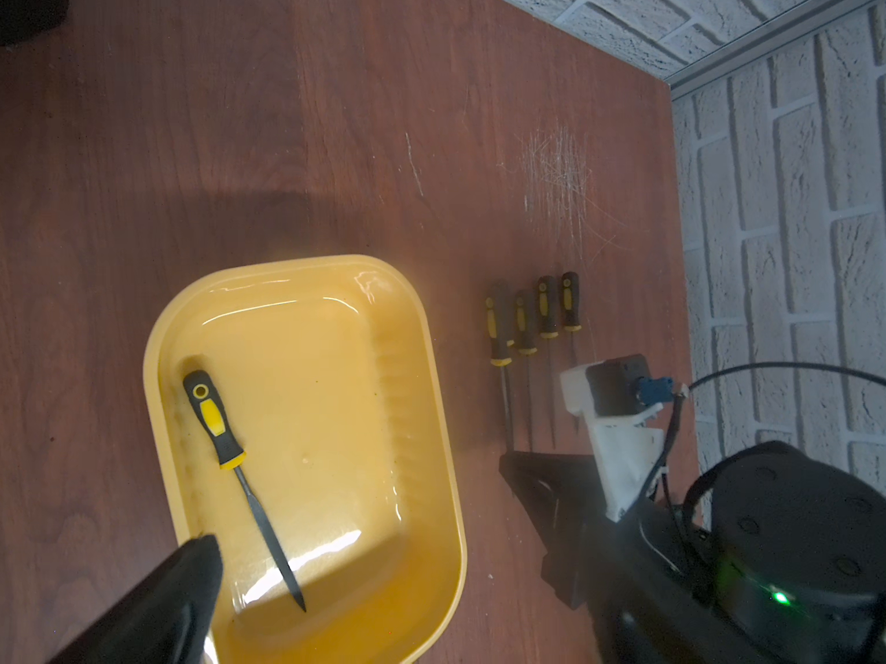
[request] Align with the storage box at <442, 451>: left or right?
[reply] right
[request] Give me the range from the camera to the storage box. [m] Leave out the unit.
[reply] 0.272
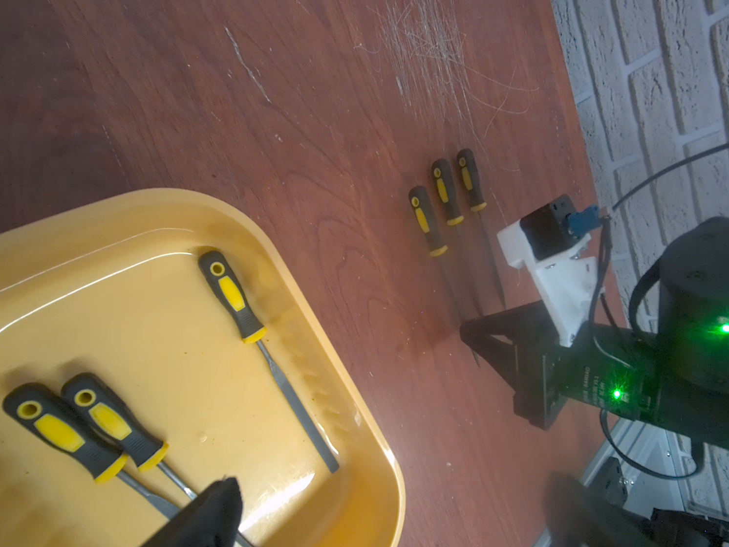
[request] Align with the single file at <239, 300>: left or right?
[reply] left
[request] Give me the range from the camera to the single file at <239, 300>. [m] Leave out the unit.
[reply] 0.217
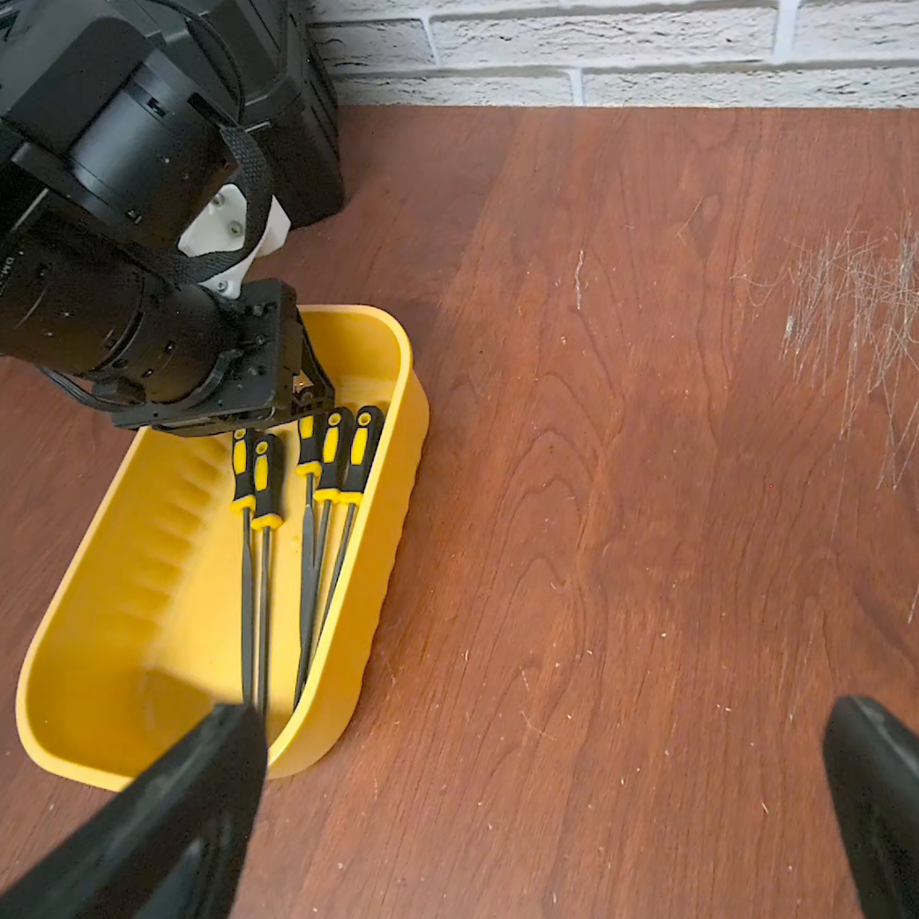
[request] Align with the yellow storage box at <95, 657>: left or right?
[reply] left
[request] Give me the range from the camera to the yellow storage box at <95, 657>. [m] Leave out the unit.
[reply] 0.320
